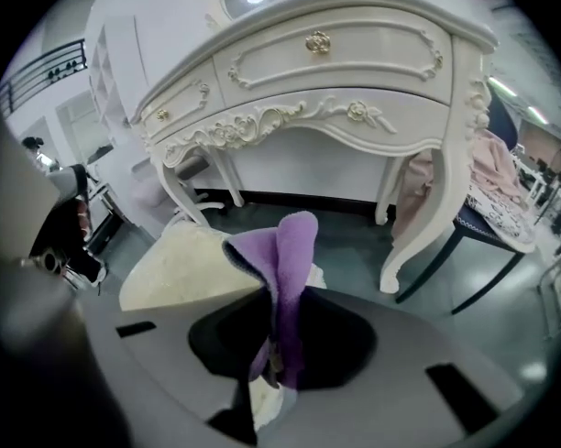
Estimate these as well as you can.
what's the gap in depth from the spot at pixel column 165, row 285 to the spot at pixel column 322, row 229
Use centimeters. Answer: 56.9cm, approximately.
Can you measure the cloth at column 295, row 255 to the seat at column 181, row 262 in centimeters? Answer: 20.9cm
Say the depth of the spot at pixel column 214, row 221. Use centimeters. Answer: Depth: 99.2cm.
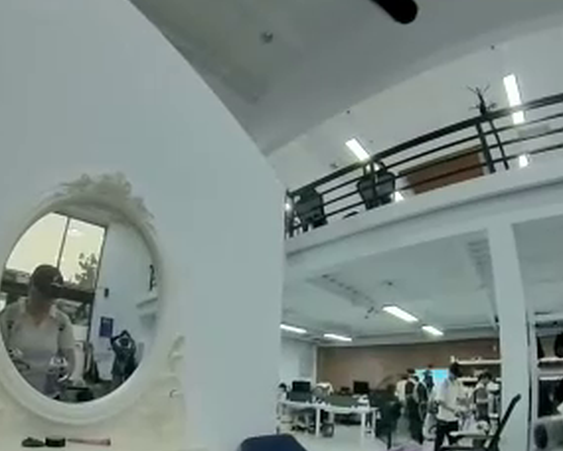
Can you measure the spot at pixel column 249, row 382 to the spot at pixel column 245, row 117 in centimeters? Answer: 526.0cm
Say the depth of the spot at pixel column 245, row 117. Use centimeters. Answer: Depth: 557.1cm.
